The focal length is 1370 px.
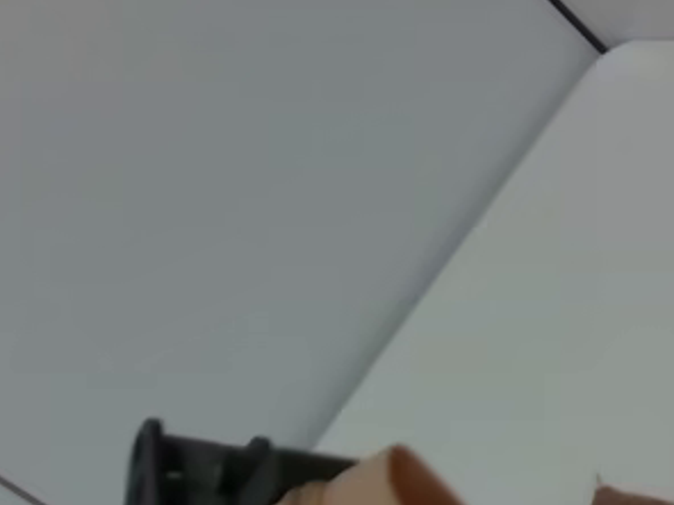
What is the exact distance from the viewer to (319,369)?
79.1 centimetres

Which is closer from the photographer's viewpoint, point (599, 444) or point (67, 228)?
point (599, 444)

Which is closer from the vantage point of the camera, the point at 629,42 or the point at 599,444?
the point at 599,444

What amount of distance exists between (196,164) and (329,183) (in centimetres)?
7.8

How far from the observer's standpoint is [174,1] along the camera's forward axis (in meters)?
0.73

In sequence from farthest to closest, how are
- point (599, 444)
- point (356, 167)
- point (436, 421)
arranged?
point (356, 167) → point (436, 421) → point (599, 444)

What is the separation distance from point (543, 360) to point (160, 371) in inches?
8.56

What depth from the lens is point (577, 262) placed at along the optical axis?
68.9 centimetres

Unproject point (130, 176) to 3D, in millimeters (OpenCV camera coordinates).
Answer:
(-109, -40, 731)

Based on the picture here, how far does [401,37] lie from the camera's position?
778 mm

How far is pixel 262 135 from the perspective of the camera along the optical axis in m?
0.76

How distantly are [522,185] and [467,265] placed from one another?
2.16 inches

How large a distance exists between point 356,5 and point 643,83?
159mm

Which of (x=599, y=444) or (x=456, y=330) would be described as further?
(x=456, y=330)

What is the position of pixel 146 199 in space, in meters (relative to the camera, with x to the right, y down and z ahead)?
(-0.102, -0.029, 0.736)

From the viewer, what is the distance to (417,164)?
79.4 cm

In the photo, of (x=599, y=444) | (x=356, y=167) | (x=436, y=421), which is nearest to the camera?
(x=599, y=444)

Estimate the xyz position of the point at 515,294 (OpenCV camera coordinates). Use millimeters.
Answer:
(92, 22, 713)

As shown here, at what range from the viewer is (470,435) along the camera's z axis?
0.67 meters

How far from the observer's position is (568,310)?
0.67 metres

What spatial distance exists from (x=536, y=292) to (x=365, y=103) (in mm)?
153

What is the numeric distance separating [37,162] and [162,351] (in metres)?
0.12

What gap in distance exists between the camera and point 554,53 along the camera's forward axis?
816mm
